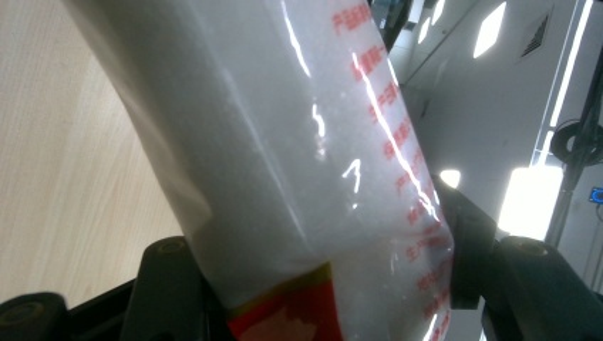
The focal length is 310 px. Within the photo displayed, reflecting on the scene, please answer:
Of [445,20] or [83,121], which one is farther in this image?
[445,20]

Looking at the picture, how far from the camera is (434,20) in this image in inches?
134.05

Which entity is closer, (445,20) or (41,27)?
(41,27)

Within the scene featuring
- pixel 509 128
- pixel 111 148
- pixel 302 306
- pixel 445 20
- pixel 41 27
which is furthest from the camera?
pixel 445 20

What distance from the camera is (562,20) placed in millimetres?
2351

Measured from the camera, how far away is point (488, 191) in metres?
2.542

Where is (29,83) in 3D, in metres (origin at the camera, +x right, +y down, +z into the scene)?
(-0.156, -0.050, 0.176)

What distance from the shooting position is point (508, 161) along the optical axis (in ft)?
8.084

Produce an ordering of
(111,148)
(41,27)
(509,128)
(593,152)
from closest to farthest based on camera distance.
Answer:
(41,27)
(111,148)
(593,152)
(509,128)

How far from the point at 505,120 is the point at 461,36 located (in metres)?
1.203

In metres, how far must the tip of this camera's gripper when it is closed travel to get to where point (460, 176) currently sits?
3.093

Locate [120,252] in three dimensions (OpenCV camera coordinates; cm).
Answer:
(-16.2, 7.4, 27.6)

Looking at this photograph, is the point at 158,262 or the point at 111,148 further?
the point at 111,148

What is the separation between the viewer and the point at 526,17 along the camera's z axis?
2613 mm

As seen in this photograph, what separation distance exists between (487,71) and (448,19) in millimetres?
929

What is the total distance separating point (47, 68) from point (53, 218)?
9.8 centimetres

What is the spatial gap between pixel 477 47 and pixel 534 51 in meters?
0.602

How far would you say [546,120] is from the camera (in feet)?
7.414

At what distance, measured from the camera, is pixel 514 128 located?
8.124 feet

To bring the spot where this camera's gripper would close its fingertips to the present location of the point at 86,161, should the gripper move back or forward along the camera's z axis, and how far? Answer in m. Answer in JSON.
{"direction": "forward", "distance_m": 0.109}

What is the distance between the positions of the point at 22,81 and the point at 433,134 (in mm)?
3461

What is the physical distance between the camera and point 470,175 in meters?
2.742

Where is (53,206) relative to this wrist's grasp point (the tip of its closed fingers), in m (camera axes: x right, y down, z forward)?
(-0.175, 0.018, 0.094)

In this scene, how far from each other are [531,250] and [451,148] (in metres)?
3.261

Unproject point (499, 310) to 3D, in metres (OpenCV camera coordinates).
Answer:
(0.042, 0.030, 0.065)

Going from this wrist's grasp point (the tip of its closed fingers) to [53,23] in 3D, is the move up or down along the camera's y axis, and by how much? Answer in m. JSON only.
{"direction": "up", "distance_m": 0.093}

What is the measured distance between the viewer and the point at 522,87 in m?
2.490
